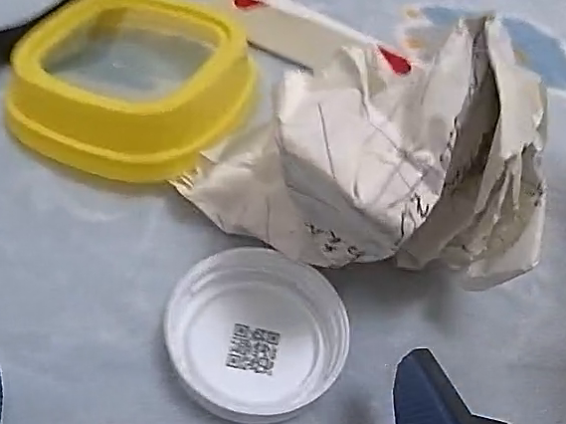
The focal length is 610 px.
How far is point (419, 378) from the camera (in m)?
0.105
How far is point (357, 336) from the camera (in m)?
0.142
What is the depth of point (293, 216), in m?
0.135
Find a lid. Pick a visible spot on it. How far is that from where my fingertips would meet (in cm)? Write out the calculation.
Where the fingertips would meet: at (196, 376), depth ≈ 13.1 cm
Lid: at (257, 328), depth ≈ 14.1 cm
Forward = object depth - fingertip depth = 14.1 - 13.1 = 1.0 cm
Right of the fingertips ≈ 1.4 cm
Down from the fingertips ≈ -0.9 cm
Distance = √(forward² + right² + down²) = √(1.0² + 1.4² + (-0.9)²) = 1.9 cm
